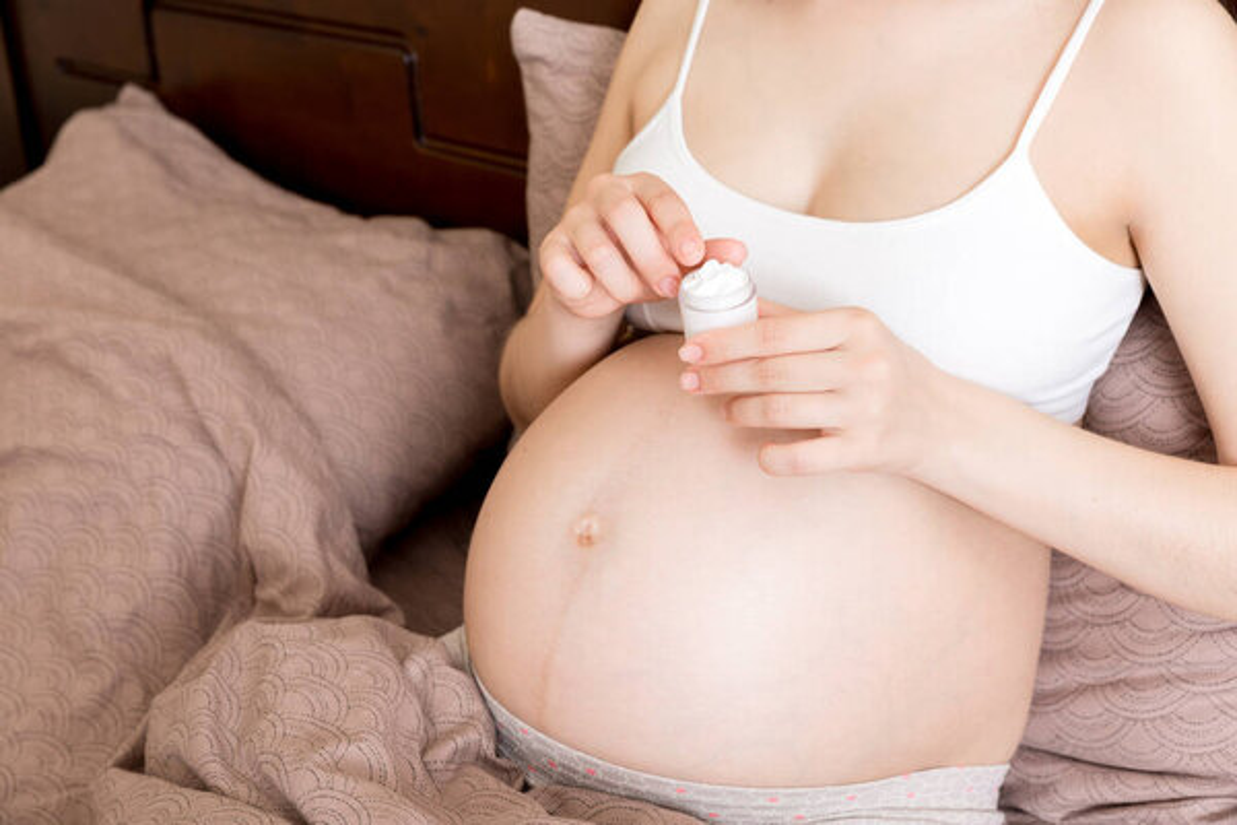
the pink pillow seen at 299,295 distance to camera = 1.37 metres
